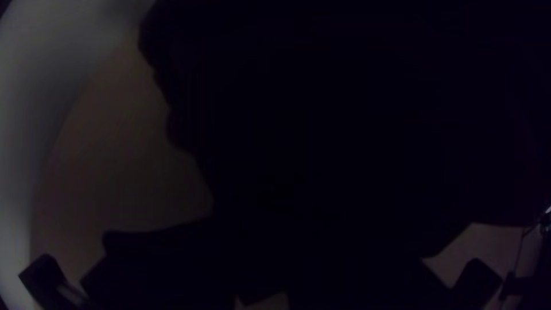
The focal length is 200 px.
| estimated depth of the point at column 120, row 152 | 164 millimeters |
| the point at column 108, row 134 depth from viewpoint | 174 millimeters |
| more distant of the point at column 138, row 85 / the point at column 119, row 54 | The point at column 119, row 54 |
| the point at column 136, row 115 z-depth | 175 millimeters |
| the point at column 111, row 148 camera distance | 167 millimeters |
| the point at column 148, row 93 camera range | 183 millimeters |
